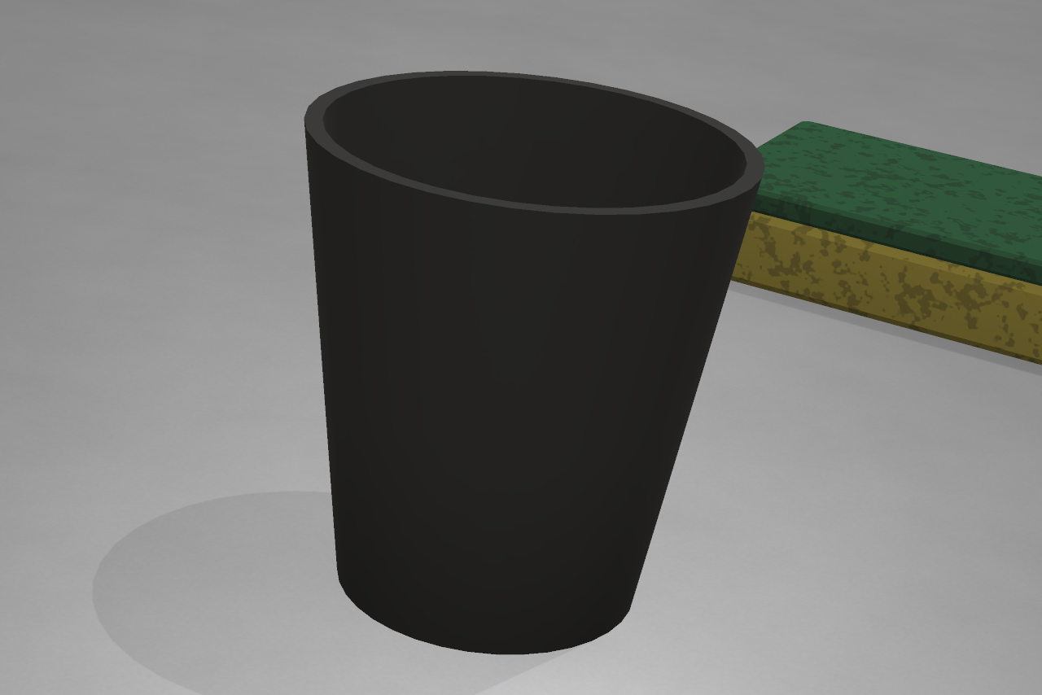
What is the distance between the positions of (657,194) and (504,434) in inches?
2.56

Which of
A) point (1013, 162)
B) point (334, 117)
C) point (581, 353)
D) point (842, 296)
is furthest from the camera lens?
point (1013, 162)

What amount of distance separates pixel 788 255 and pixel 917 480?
4.01 inches

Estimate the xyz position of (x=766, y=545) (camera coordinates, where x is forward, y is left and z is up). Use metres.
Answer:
(0.414, -0.047, -0.038)

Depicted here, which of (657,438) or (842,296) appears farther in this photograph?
(842,296)

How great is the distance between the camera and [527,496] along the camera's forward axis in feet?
1.149

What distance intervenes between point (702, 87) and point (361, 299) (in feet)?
1.271

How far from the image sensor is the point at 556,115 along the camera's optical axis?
0.393 m

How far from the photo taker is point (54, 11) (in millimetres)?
716

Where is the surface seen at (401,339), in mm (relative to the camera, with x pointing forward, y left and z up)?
(342, 19, 1)

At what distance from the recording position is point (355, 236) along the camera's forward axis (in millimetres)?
340

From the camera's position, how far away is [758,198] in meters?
0.535

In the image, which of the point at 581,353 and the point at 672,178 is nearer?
the point at 581,353

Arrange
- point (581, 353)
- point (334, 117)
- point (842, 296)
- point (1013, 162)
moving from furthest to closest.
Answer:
point (1013, 162) → point (842, 296) → point (334, 117) → point (581, 353)

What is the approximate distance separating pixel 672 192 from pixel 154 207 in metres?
0.206

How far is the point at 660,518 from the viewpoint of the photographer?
1.377 ft

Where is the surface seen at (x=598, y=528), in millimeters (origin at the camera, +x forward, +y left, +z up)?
(359, -13, -30)

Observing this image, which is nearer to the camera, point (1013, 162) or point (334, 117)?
point (334, 117)

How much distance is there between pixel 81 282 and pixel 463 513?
7.03 inches

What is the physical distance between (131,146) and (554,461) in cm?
28.1

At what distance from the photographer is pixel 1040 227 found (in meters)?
0.531

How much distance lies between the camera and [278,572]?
1.261 feet

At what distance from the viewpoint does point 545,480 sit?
0.349m
